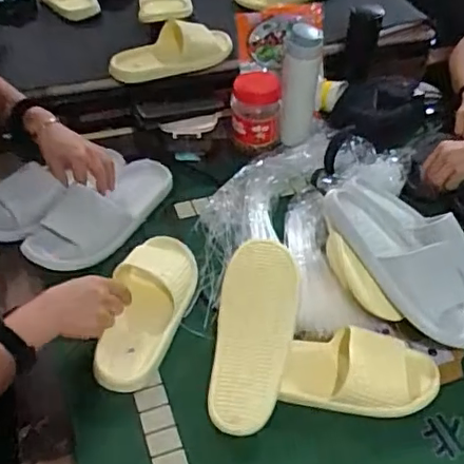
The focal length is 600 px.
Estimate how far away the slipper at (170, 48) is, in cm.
117.3
